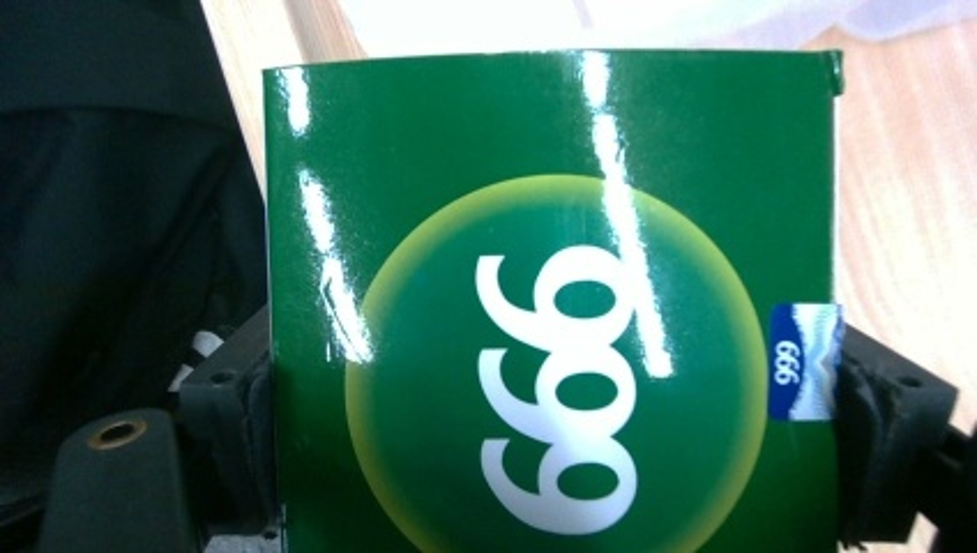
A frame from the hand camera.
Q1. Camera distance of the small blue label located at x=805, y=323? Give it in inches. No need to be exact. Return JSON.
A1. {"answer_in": 3}

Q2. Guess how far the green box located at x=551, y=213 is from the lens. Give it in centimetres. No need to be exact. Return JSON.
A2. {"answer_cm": 7}

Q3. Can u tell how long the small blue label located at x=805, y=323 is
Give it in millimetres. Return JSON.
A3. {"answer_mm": 16}

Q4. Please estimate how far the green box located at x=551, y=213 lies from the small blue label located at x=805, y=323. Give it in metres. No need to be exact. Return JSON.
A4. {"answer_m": 0.04}

